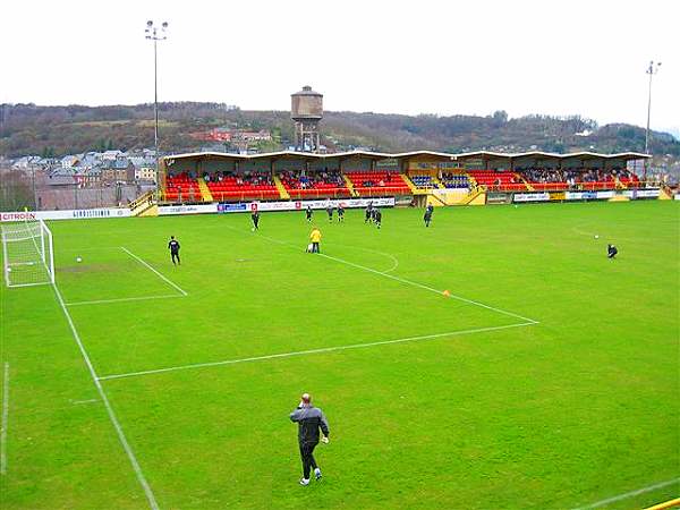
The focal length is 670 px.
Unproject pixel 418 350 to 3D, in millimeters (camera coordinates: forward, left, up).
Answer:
(17438, -2037, -2477)

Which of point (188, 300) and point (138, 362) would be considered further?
point (188, 300)

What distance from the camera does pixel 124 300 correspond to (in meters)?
23.8

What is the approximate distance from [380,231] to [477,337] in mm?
27824

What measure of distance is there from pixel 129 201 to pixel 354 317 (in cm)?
5454

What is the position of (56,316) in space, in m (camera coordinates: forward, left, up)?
(21.41, 9.01, -1.96)

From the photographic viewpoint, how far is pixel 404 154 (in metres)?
75.2

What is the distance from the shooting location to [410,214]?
203ft

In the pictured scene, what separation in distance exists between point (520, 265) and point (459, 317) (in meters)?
11.2

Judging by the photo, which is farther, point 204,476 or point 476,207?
point 476,207

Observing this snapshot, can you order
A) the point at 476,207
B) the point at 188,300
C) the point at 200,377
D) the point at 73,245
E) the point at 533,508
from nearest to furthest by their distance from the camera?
the point at 533,508, the point at 200,377, the point at 188,300, the point at 73,245, the point at 476,207

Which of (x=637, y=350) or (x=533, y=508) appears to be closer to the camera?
(x=533, y=508)

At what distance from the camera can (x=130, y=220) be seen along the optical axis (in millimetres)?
58188

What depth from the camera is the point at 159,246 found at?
39.3 m

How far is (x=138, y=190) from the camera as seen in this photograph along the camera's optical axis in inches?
2813

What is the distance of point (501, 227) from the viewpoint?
49531 millimetres

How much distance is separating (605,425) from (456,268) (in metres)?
18.2

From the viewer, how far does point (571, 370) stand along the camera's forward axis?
51.6 ft

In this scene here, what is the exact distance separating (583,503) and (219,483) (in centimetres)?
539

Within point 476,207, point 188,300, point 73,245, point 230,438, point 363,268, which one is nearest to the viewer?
point 230,438

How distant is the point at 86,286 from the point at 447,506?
67.9 feet

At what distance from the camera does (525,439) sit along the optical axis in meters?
11.9

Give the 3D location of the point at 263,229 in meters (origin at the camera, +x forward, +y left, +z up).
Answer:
(48.69, 5.52, 1.84)
